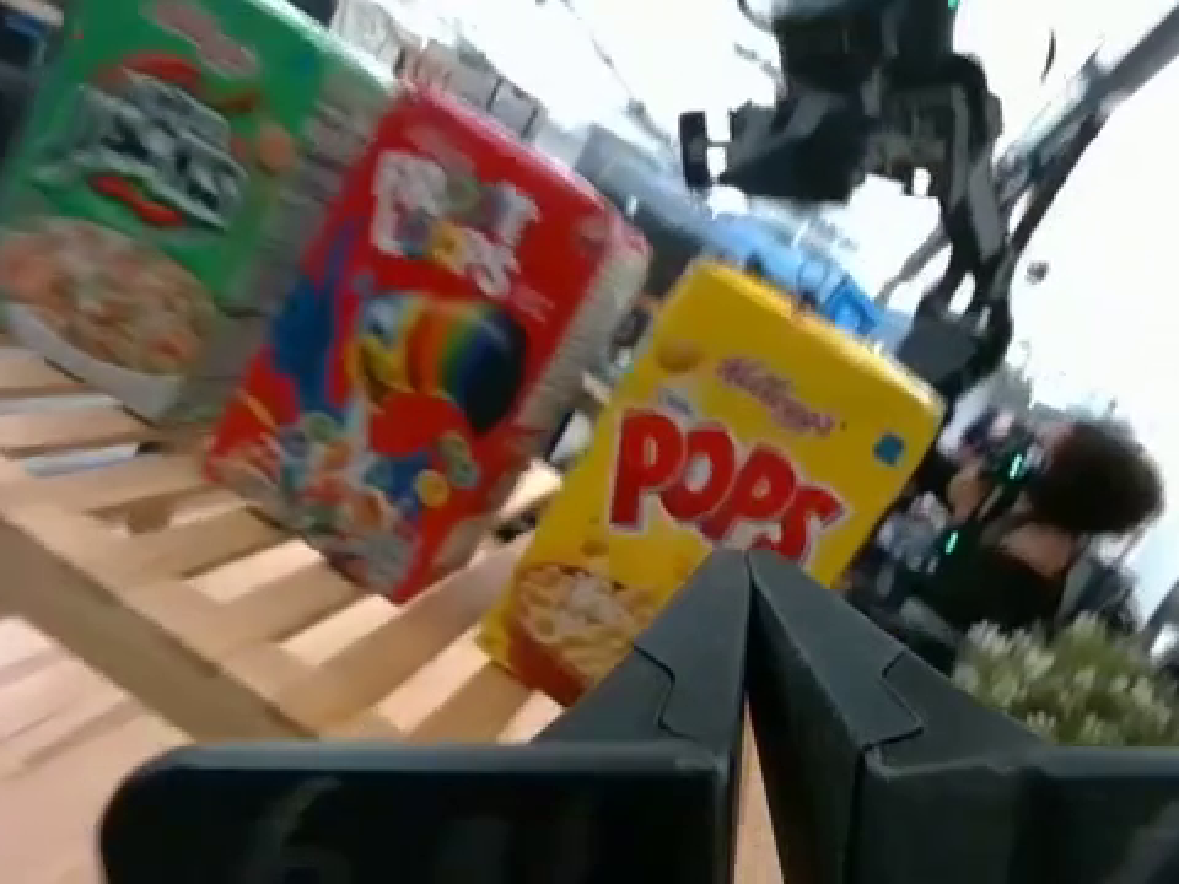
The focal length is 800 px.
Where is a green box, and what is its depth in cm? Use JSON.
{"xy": [207, 111], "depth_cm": 20.8}
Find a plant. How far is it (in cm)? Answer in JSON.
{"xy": [1079, 686], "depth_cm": 51.4}
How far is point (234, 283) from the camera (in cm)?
21.4
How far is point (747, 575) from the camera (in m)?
0.094
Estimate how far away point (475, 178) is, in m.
0.195
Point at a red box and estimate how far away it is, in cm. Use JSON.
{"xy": [472, 268], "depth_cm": 19.6}
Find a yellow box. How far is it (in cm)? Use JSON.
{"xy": [767, 426], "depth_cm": 19.3}
